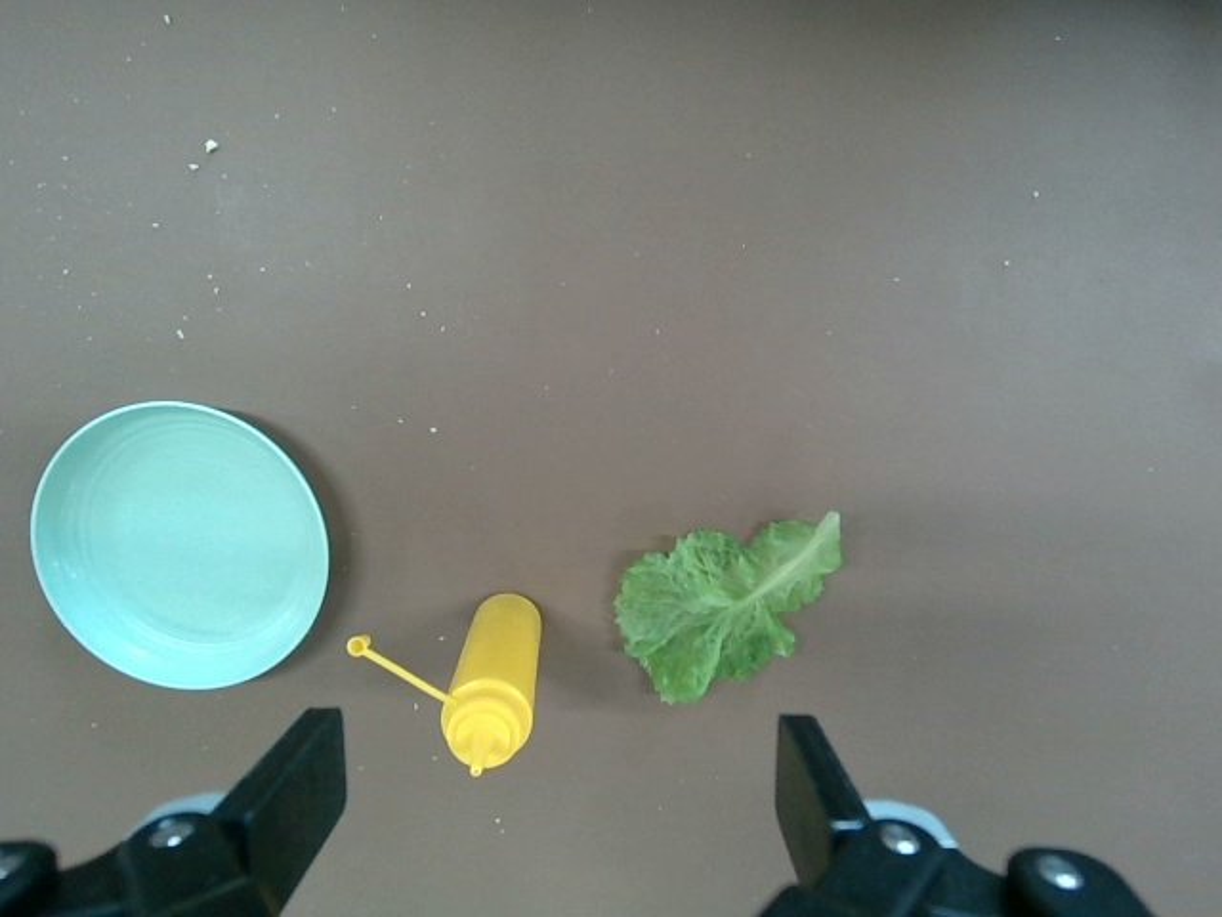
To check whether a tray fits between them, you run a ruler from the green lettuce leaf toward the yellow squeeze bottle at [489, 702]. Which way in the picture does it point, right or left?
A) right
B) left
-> B)
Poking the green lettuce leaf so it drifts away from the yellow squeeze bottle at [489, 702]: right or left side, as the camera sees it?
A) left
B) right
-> A)
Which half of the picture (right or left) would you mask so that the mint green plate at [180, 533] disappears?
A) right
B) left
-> B)
